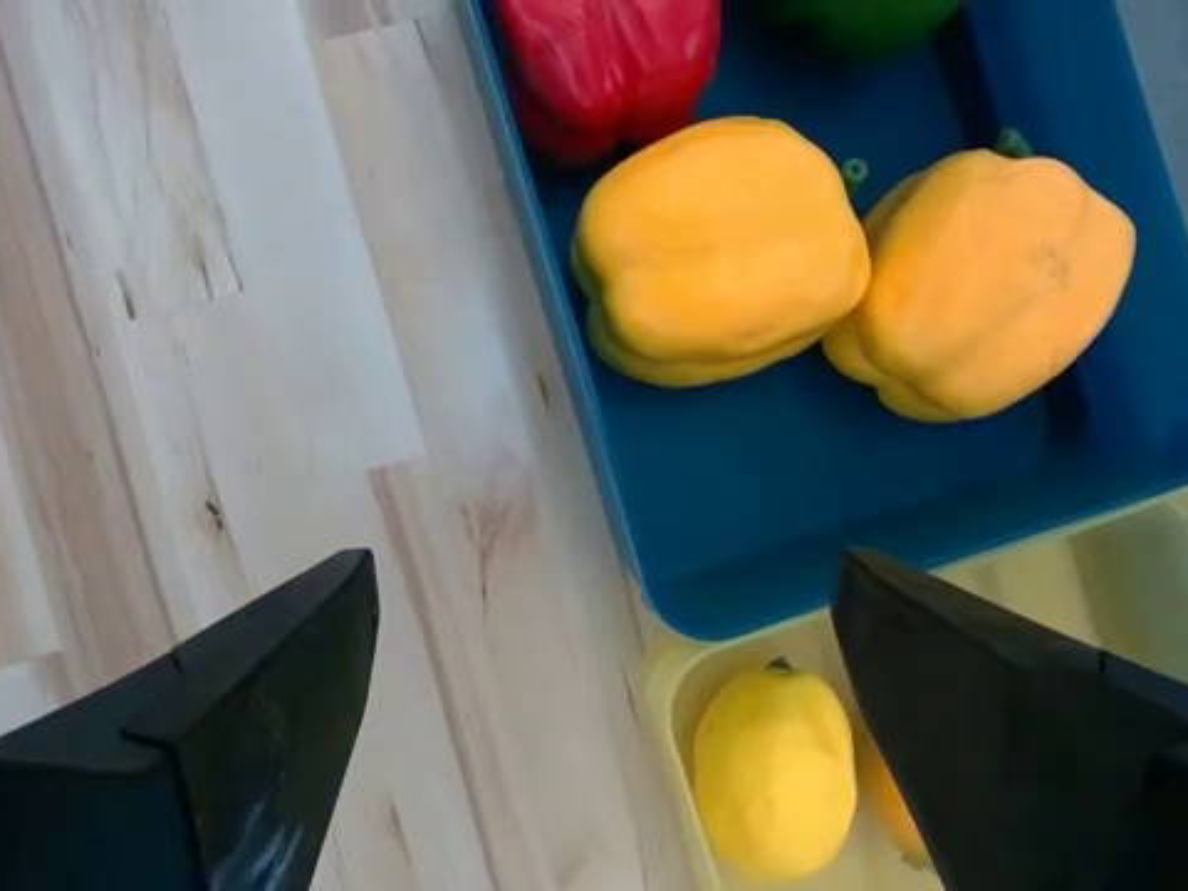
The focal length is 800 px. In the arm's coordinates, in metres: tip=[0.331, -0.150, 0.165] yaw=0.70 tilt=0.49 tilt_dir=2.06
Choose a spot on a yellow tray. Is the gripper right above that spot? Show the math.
Yellow tray: at (1152, 582)
Where the gripper would land: (513, 565)
Gap right in the picture ≈ 0.216 m
Gap up in the picture ≈ -0.006 m
Picture right, in the arm's axes = (cos(yaw), sin(yaw)) = (cos(0.70), sin(0.70)) = (0.765, 0.644)
Picture up, in the arm's axes = (-sin(yaw), cos(yaw)) = (-0.644, 0.765)
Move = gap right · picture right + gap up · picture up = 0.216 · (0.765, 0.644) + (-0.006) · (-0.644, 0.765) = (0.169, 0.135) m
New position = tip + move = (0.331, -0.150) + (0.169, 0.135) = (0.500, -0.015) m
Length of the move = √(0.169² + 0.135²) = 0.216 m
Lined up (within 0.02 m)? 0.216 ≥ 0.02, so no
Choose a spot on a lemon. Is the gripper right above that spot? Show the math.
Lemon: at (773, 743)
Where the gripper would land: (513, 565)
Gap right in the picture ≈ 0.075 m
Gap up in the picture ≈ -0.053 m
Picture right, in the arm's axes = (cos(yaw), sin(yaw)) = (cos(0.70), sin(0.70)) = (0.765, 0.644)
Picture up, in the arm's axes = (-sin(yaw), cos(yaw)) = (-0.644, 0.765)
Move = gap right · picture right + gap up · picture up = 0.075 · (0.765, 0.644) + (-0.053) · (-0.644, 0.765) = (0.092, 0.008) m
New position = tip + move = (0.331, -0.150) + (0.092, 0.008) = (0.423, -0.142) m
Length of the move = √(0.092² + 0.008²) = 0.092 m
Lined up (within 0.02 m)? 0.092 ≥ 0.02, so no
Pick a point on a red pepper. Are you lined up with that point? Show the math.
Red pepper: at (612, 58)
Where the gripper would land: (513, 565)
Gap right in the picture ≈ 0.021 m
Gap up in the picture ≈ 0.142 m
Picture right, in the arm's axes = (cos(yaw), sin(yaw)) = (cos(0.70), sin(0.70)) = (0.765, 0.644)
Picture up, in the arm's axes = (-sin(yaw), cos(yaw)) = (-0.644, 0.765)
Move = gap right · picture right + gap up · picture up = 0.021 · (0.765, 0.644) + 0.142 · (-0.644, 0.765) = (-0.075, 0.122) m
New position = tip + move = (0.331, -0.150) + (-0.075, 0.122) = (0.256, -0.028) m
Length of the move = √((-0.075)² + 0.122²) = 0.143 m
Lined up (within 0.02 m)? 0.143 ≥ 0.02, so no
